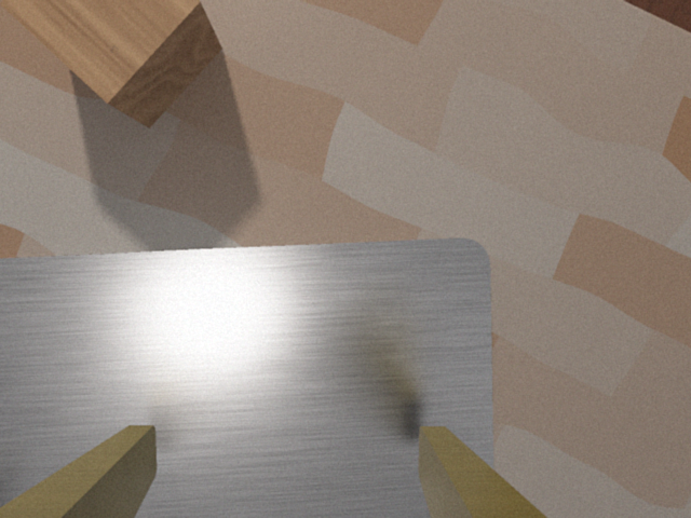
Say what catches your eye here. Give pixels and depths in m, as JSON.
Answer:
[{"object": "cube", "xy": [125, 46], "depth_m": 0.110}]

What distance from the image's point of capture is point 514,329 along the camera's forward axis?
0.156m

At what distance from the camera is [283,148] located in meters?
0.146

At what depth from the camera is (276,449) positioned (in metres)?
0.151

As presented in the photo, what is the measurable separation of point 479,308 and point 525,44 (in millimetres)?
79

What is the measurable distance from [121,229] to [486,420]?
12.4cm

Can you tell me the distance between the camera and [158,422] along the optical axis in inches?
5.81

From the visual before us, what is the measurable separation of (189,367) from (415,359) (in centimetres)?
6.8

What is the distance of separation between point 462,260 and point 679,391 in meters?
0.082

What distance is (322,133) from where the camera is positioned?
0.146m

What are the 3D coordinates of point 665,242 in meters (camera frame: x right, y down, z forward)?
(0.098, -0.005, 0.158)

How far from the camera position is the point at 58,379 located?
0.144 meters

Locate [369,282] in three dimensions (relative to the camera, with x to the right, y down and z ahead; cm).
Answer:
(0.7, 0.7, 15.0)

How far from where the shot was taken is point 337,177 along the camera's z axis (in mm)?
148

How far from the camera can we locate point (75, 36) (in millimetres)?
109
